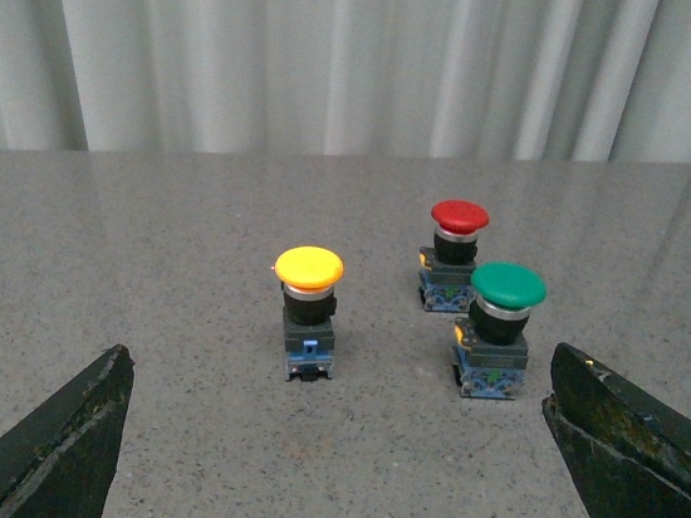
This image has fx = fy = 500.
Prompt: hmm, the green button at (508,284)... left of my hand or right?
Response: right

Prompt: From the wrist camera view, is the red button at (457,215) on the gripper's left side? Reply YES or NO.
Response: NO

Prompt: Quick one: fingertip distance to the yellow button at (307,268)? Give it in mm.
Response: 183 mm

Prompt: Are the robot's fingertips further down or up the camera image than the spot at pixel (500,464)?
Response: up

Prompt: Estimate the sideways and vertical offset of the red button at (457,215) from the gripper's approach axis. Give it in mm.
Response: 107 mm right, 82 mm down

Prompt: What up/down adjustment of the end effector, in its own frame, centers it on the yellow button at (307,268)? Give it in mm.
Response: 83 mm down

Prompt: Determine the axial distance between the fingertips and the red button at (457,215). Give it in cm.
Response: 23 cm

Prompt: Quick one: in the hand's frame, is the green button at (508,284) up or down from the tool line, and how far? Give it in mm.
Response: 78 mm down

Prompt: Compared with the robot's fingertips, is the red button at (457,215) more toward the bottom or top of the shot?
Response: top

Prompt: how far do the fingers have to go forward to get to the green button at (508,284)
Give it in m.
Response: 0.14 m

